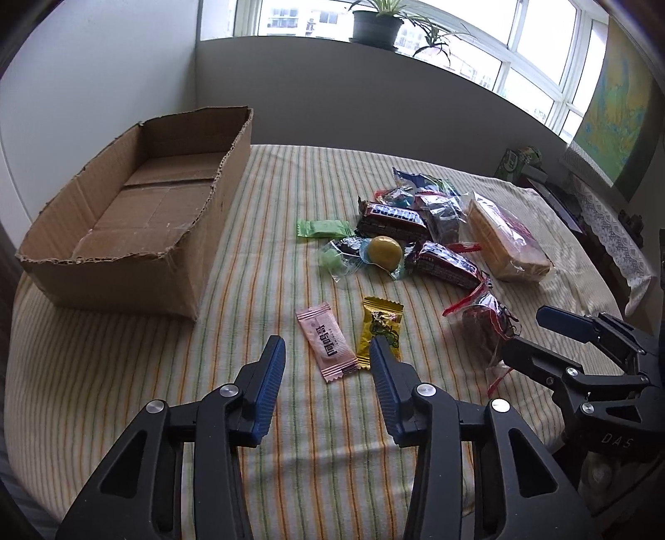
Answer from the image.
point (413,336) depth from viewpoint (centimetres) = 16
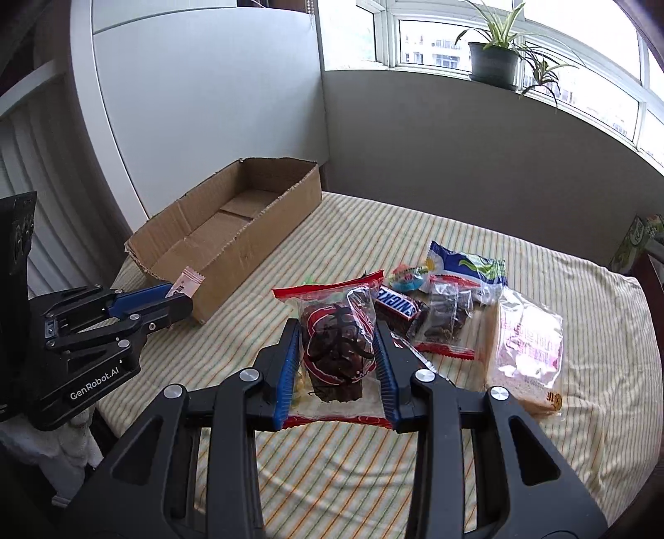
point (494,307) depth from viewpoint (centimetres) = 19
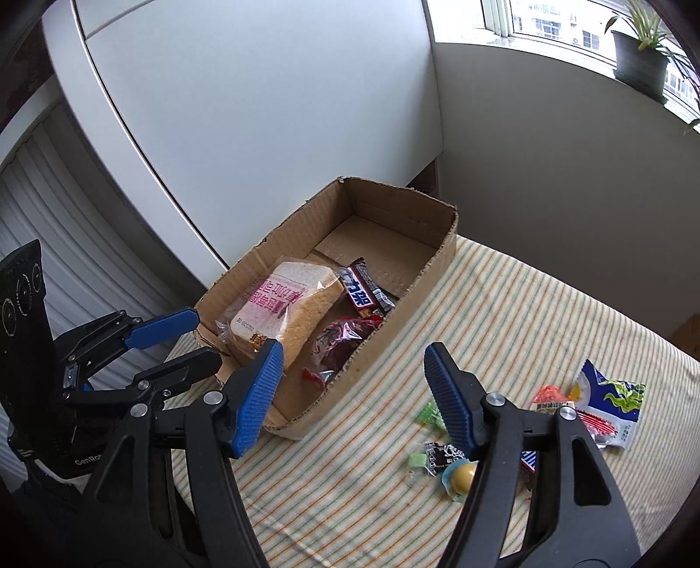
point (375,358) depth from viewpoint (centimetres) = 23
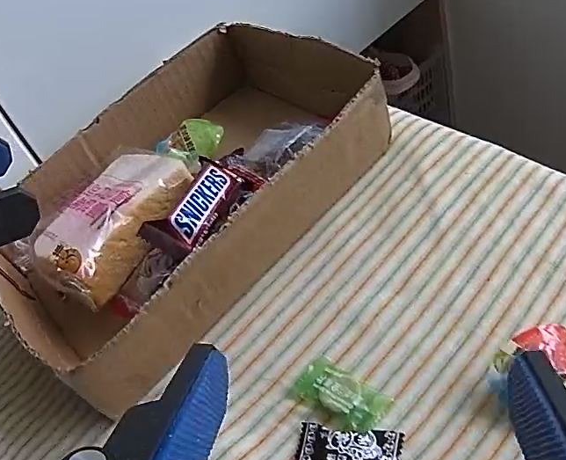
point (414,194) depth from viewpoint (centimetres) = 32
